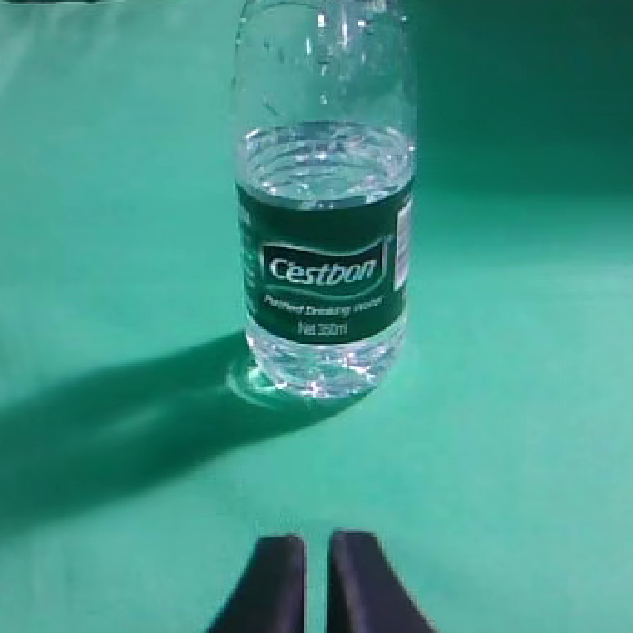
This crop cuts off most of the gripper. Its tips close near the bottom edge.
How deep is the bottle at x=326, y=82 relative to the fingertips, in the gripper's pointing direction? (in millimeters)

164 millimeters

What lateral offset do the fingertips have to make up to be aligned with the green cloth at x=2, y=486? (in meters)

0.104 meters left

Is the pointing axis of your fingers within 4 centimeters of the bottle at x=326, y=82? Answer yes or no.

No

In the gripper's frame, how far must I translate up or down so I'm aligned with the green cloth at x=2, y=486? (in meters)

0.067 meters down

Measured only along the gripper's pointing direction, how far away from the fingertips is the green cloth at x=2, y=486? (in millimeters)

162 millimeters

